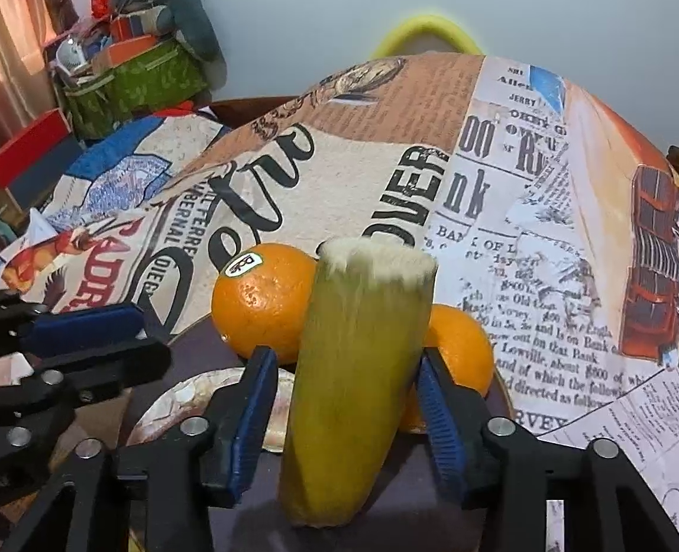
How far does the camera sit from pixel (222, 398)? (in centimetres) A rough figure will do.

That's 9 centimetres.

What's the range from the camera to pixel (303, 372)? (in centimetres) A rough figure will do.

It's 11 centimetres away.

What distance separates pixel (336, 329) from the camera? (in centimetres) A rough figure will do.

Pixel (336, 329) sits about 10 centimetres away.

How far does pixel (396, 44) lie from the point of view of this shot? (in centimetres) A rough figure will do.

I'd estimate 105 centimetres.

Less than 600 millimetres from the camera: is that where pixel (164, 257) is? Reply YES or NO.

YES

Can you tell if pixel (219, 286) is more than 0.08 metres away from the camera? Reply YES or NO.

YES

